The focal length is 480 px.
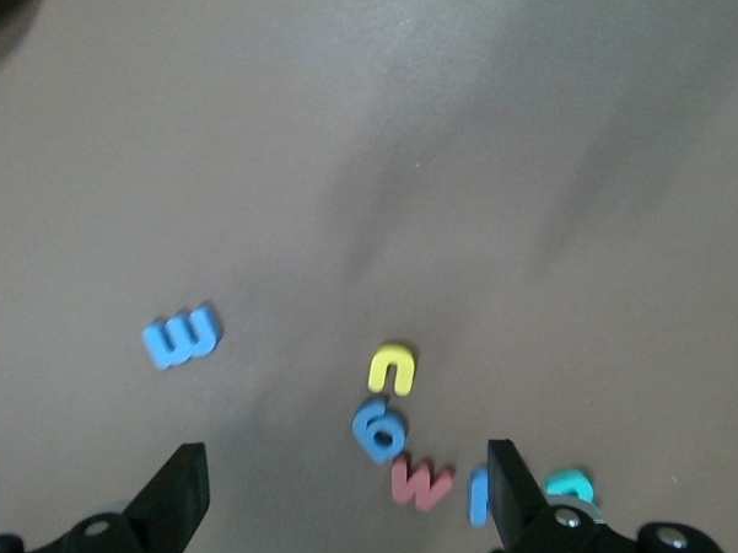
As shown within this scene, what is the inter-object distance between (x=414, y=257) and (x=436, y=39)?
10.6 cm

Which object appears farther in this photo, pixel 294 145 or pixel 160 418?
pixel 160 418

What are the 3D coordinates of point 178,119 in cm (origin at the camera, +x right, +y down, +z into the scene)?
(-9.4, -7.8, 23.6)

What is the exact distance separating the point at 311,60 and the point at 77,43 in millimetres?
112

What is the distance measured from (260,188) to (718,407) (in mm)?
280

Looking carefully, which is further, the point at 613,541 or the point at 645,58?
the point at 645,58

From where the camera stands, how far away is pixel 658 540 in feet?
0.307

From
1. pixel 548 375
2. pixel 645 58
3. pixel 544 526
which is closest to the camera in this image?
pixel 544 526

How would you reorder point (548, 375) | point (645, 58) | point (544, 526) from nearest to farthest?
point (544, 526), point (645, 58), point (548, 375)

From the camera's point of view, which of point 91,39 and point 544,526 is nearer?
point 544,526

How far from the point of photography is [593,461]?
0.270 meters

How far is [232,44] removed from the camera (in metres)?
0.228

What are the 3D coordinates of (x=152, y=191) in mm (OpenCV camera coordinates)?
(-110, -44, 243)

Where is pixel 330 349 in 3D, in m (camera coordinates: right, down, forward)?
(-0.021, 0.040, 0.259)

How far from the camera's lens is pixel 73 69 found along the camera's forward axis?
232 mm

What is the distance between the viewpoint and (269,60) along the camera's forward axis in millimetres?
229

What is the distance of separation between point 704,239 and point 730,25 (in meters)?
0.102

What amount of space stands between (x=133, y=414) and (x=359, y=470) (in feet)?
0.433

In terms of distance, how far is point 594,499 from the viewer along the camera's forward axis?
276mm

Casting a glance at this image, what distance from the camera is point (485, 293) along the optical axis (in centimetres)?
25.0

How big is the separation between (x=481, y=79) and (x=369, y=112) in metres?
0.057

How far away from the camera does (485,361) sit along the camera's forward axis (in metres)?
0.258

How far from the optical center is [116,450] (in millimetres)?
275
